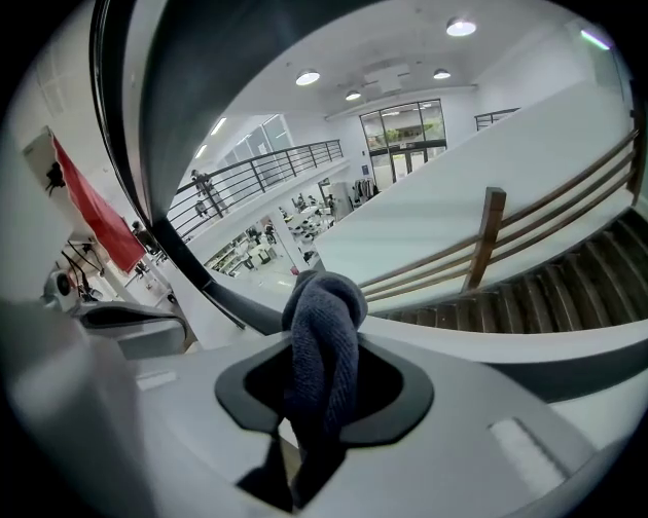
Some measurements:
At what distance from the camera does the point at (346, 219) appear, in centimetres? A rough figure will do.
182 cm
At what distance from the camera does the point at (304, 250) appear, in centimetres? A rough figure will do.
515 cm
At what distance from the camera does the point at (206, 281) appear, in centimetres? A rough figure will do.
28 cm
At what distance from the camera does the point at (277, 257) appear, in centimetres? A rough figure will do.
719 cm
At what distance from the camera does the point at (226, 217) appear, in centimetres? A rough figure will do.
263 cm
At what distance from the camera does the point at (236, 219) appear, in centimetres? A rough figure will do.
280 cm
